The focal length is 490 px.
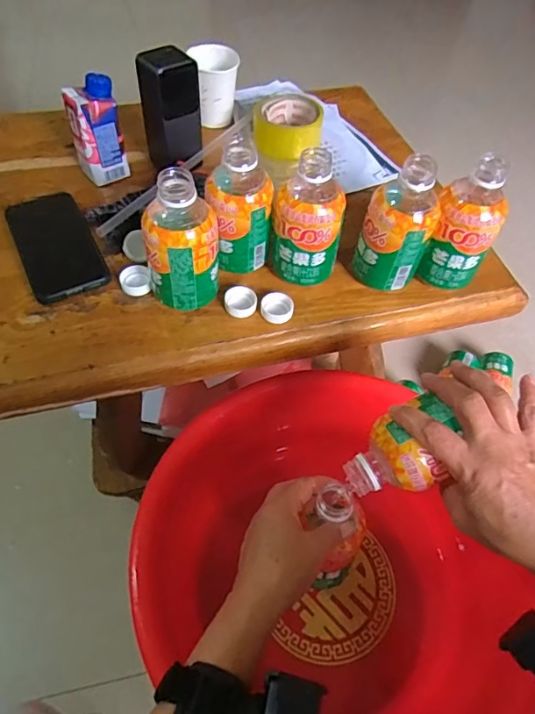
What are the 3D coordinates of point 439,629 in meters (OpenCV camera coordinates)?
(0.178, 0.282, 0.504)

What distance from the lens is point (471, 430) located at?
349 mm

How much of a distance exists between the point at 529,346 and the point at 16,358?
1.08 metres

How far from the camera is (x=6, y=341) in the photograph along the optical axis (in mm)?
456

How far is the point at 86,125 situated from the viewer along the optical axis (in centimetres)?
54.3

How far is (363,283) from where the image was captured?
524 millimetres

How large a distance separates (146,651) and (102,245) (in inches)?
15.22

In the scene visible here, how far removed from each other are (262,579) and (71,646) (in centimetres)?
56.7

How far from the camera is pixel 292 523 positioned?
0.39m

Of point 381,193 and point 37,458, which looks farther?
point 37,458

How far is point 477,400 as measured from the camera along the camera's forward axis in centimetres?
35.1

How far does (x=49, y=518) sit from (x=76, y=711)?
0.934 ft

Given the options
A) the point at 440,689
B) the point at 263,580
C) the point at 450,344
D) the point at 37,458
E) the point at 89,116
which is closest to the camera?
the point at 263,580

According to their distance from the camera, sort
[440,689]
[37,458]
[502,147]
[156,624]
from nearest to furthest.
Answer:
[156,624] < [440,689] < [37,458] < [502,147]

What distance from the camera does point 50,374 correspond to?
0.44 metres

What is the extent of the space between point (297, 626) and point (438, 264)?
0.40 meters

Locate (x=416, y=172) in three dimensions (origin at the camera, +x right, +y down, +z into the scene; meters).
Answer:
(0.133, -0.165, 0.435)

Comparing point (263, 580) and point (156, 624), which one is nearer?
point (263, 580)

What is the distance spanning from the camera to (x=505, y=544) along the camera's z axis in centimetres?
33.5

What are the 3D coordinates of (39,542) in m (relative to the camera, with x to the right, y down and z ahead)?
(-0.374, 0.305, 0.802)

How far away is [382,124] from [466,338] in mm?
609

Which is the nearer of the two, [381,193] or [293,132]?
[381,193]

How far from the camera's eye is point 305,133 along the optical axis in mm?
641
